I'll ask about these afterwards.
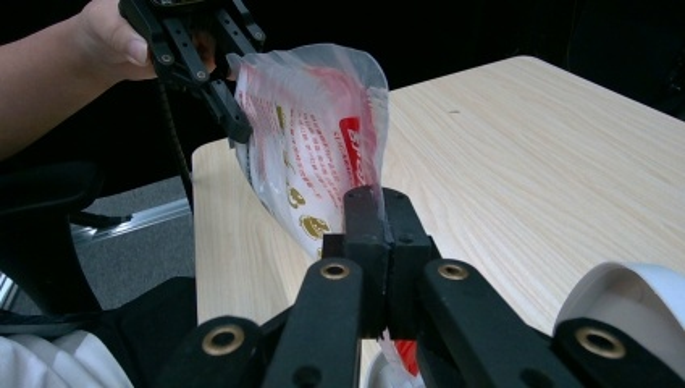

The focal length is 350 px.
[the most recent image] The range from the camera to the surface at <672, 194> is 34.6 cm.
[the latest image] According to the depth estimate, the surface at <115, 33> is 22.4 cm from the camera.
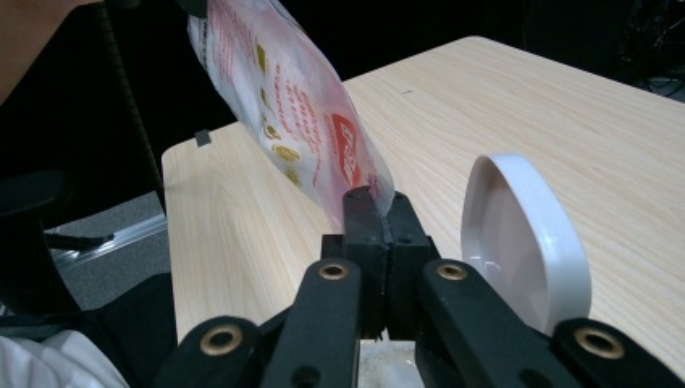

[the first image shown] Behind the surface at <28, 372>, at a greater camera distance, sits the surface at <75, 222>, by 99.1 cm.
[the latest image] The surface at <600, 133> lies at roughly 39.4 cm from the camera.
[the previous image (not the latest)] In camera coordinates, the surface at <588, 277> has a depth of 12.9 cm.
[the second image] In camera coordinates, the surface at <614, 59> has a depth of 132.6 cm.
